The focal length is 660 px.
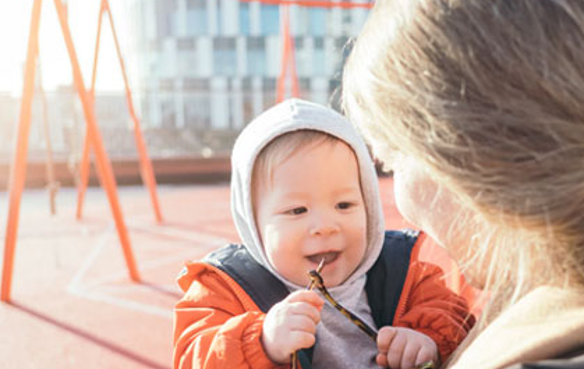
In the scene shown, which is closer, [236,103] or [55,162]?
[55,162]

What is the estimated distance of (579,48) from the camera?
2.06 ft

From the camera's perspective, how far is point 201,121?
2404cm

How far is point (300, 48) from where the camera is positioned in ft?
111

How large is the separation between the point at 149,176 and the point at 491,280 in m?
4.96

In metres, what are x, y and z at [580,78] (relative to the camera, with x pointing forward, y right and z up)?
(0.62, 0.28, 0.10)

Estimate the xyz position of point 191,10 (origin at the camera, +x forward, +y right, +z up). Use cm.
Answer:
(3364, -496, 866)

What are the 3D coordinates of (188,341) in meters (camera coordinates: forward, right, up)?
(1.19, -0.18, -0.28)

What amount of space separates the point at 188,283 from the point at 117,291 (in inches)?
94.1

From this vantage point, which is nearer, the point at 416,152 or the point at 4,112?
the point at 416,152

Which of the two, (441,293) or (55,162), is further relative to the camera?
(55,162)

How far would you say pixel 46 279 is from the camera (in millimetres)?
3890

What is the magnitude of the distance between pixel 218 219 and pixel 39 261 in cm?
192

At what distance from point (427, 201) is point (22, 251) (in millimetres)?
4388

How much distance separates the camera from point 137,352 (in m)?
2.63

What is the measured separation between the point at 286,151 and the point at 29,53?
7.68 feet

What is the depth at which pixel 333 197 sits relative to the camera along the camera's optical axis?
123cm

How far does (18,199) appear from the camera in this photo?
3.26 m

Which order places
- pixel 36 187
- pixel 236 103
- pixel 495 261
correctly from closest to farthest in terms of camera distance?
pixel 495 261 → pixel 36 187 → pixel 236 103

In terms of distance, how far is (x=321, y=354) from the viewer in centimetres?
117

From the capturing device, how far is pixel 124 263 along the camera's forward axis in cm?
427

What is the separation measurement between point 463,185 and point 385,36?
0.64ft

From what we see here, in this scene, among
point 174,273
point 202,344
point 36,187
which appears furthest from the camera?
point 36,187
